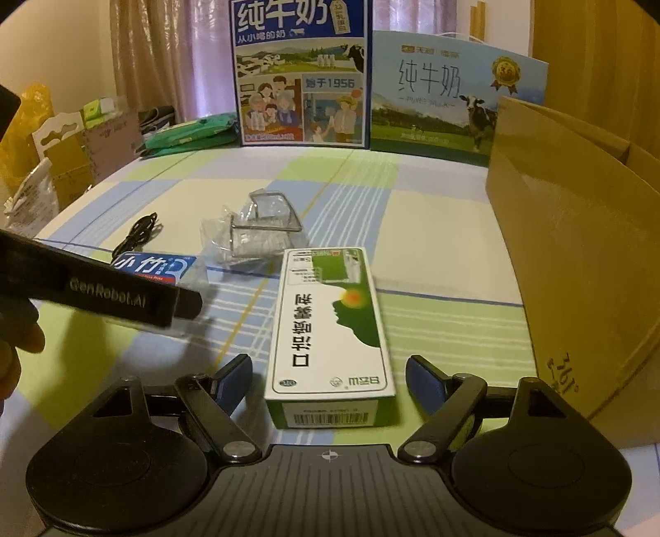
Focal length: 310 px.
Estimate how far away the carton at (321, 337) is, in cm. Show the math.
Physical span: about 4.8 cm
Endpoints: (271, 339), (385, 336)
Span in the image = sqrt((385 - 271)^2 + (339 - 336)^2) = 114 px
Depth = focal length * physical span / span in the image = 310 * 4.8 / 114 = 13.1 cm
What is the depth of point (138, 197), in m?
0.353
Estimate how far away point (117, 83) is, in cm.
119.4
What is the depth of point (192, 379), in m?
0.090
